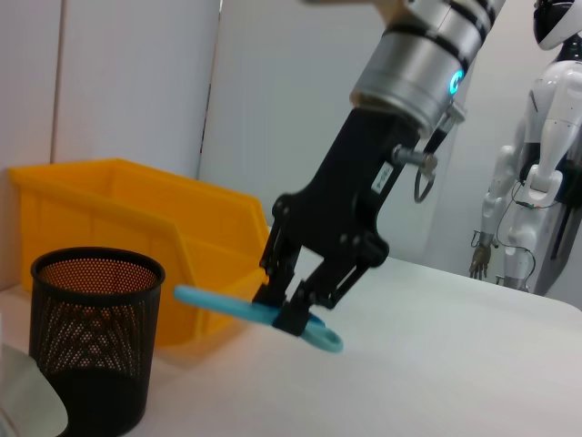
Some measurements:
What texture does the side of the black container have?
Mesh

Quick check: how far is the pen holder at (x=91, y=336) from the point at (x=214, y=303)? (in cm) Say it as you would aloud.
eight centimetres

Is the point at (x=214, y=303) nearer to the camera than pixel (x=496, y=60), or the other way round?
the point at (x=214, y=303)

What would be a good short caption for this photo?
A robot arm grips a light blue object above a white table.

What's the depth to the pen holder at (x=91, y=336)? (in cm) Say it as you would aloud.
thirty-four centimetres

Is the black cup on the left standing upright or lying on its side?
The black cup is standing upright.

